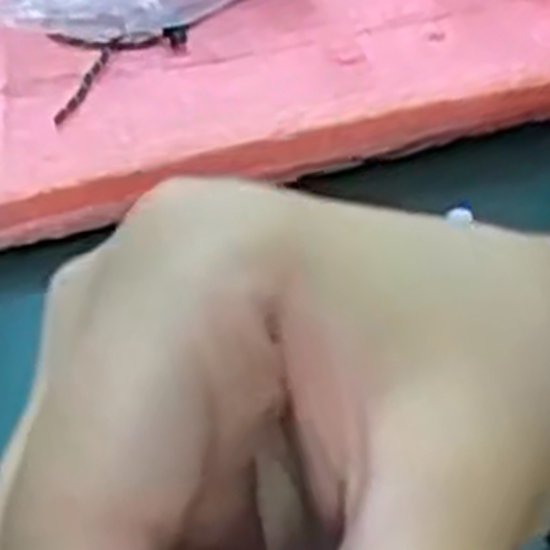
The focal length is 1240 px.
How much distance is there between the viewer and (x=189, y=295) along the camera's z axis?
132 mm

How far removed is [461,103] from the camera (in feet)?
1.711

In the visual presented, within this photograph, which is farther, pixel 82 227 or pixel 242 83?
pixel 242 83

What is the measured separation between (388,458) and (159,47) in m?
0.500

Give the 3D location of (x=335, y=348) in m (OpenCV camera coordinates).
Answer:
(0.007, 0.008, 0.139)

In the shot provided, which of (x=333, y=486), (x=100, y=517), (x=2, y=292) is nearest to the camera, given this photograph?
(x=100, y=517)

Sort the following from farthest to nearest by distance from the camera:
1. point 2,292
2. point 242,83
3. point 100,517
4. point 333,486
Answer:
point 242,83, point 2,292, point 333,486, point 100,517

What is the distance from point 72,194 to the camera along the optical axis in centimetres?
50.4

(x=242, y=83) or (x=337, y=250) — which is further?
(x=242, y=83)

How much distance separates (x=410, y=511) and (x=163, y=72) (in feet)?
1.615

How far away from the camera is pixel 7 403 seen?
0.460 meters

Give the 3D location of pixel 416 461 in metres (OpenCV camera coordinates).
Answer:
(0.015, 0.020, 0.133)

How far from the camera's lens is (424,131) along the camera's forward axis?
526mm

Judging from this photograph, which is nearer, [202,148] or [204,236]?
[204,236]

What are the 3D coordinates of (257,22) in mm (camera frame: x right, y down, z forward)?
(-8, -123, 613)

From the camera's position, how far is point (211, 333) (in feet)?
0.422

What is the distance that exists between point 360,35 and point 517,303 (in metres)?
0.468

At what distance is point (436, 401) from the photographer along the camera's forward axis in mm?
137

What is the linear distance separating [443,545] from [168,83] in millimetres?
487

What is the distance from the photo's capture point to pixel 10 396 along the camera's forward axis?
18.18 inches

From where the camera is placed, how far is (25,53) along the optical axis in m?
0.613

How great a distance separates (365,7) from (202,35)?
84mm

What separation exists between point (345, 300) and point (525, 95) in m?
0.410
